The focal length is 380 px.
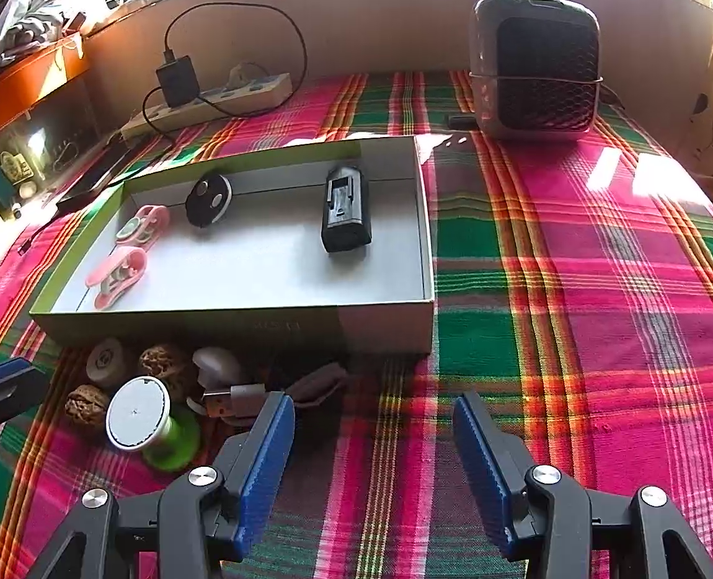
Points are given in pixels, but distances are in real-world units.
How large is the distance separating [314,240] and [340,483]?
0.464ft

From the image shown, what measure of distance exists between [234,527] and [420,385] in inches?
4.18

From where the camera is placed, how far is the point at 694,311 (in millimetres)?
154

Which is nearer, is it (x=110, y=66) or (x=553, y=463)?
(x=553, y=463)

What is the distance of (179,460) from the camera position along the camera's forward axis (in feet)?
0.457

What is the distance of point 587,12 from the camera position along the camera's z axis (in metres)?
0.203

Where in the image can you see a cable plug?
(233, 400)

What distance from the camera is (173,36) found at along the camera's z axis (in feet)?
1.471

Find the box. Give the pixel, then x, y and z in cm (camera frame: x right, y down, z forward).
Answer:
[224, 327], at (-5.8, 1.6, 16.0)

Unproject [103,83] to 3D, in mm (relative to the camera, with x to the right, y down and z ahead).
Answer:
(-450, -369, 494)

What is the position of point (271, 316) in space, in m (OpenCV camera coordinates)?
(-0.035, 0.011, 0.152)

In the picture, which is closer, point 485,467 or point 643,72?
point 485,467

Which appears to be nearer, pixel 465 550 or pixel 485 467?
pixel 485 467

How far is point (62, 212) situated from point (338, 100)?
35.1 centimetres

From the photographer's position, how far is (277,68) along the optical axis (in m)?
0.489

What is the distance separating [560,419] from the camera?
0.134 m

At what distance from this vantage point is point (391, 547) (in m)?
0.113

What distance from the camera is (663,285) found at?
17.0cm

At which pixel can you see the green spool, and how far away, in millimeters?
(149, 424), 123 millimeters
